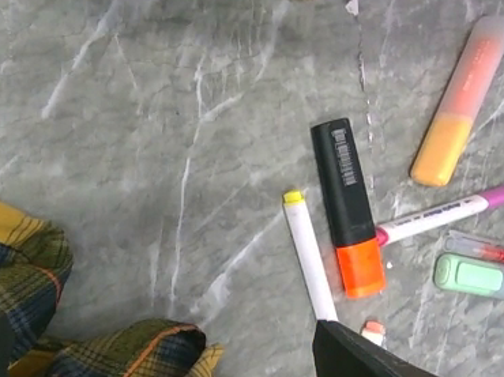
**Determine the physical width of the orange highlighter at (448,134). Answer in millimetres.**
Something like 22 mm.

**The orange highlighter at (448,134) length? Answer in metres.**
Estimated 0.120 m.

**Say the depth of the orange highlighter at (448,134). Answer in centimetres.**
The camera is 32.8 cm from the orange highlighter at (448,134).

